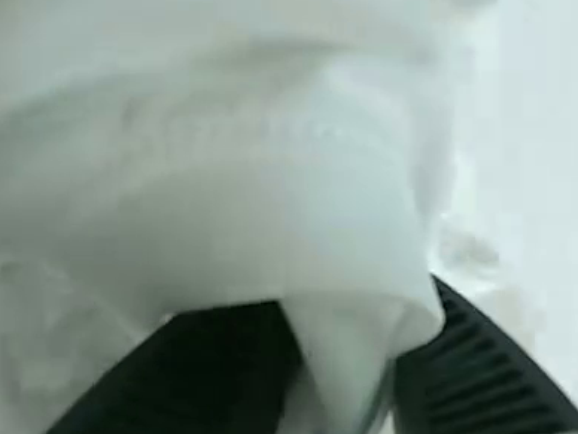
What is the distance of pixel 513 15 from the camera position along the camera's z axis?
134 mm

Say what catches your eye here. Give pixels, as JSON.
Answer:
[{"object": "white shirt", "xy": [179, 105]}]

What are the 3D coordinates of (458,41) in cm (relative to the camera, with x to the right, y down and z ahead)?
(3.5, -3.6, 13.4)

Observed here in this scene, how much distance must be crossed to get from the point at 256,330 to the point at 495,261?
0.225 ft

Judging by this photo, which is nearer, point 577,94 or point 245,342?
point 245,342

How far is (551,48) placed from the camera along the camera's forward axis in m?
0.14

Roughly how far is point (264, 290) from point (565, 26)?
0.273 ft

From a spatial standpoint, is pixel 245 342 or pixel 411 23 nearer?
pixel 245 342

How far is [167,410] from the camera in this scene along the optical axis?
0.09 metres

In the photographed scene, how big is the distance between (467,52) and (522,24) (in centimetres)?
1.3

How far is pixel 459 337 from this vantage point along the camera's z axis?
106 mm

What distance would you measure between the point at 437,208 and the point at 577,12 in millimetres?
51

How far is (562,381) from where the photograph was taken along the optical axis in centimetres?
16.0

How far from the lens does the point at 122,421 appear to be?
0.292ft

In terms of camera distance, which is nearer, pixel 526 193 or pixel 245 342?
pixel 245 342

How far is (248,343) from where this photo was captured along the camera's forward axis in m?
0.10

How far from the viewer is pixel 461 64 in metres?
0.14

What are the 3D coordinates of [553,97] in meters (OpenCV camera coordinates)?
(0.057, -0.026, 0.139)
